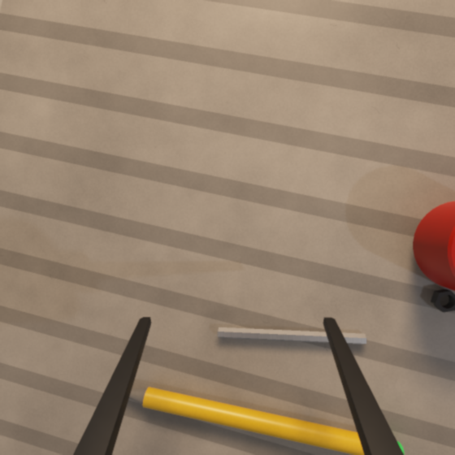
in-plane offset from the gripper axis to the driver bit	right 2.6 centimetres and down 3.0 centimetres
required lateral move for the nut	right
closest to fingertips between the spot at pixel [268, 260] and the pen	the spot at pixel [268, 260]
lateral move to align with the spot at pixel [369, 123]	right 6.6 centimetres
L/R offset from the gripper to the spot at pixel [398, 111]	right 8.0 centimetres
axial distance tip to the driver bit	2.1 centimetres
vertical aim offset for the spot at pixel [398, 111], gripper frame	up 7.0 centimetres
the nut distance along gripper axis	2.4 centimetres
